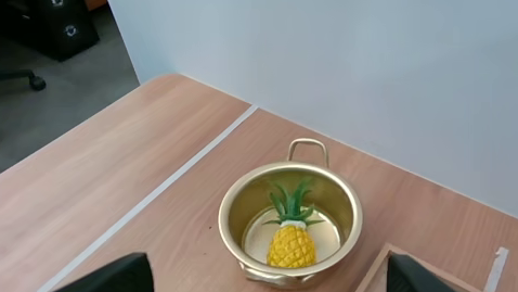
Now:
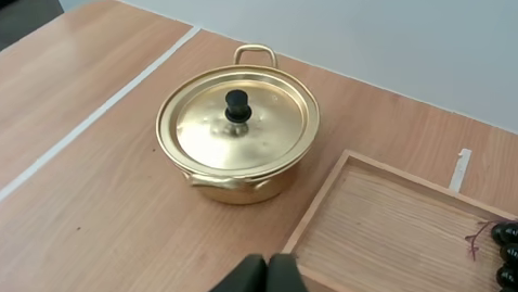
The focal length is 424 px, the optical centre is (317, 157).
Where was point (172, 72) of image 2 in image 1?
[231, 149]
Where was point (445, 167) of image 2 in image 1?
[482, 266]
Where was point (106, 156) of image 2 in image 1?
[169, 230]
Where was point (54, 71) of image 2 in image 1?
[128, 142]
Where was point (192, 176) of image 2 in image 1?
[246, 269]
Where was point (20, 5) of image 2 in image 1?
[93, 51]
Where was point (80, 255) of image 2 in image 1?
out of view
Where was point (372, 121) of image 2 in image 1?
[413, 212]
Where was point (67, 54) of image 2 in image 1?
[140, 126]
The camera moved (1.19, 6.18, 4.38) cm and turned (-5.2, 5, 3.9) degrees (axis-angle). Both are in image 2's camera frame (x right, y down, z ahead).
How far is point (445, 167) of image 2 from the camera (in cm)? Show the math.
Match in image 1: (482, 266)
Lens distortion: small
With the camera's turn undone = (482, 266) rotated by (5.2, -5, -3.9) degrees = (444, 214)
Parallax in y = 214 - 167 = 47 px
Pixels from centre = 214 - 157 = 57 px
Depth = (focal length · move down - pixels from centre · move ahead) / parallax = (424 · 6.18 - 57 · 4.38) / 47 = (2620.32 - 249.66) / 47 = 2370.66 / 47 = 50.4 cm
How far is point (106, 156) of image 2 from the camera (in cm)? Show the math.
Match in image 1: (169, 230)
Lens distortion: small
With the camera's turn undone = (169, 230) rotated by (5.2, -5, -3.9) degrees = (132, 204)
Parallax in y = 204 - 156 = 48 px
Pixels from centre = 204 - 157 = 47 px
Depth = (focal length · move down - pixels from centre · move ahead) / parallax = (424 · 6.18 - 47 · 4.38) / 48 = (2620.32 - 205.86) / 48 = 2414.46 / 48 = 50.3 cm
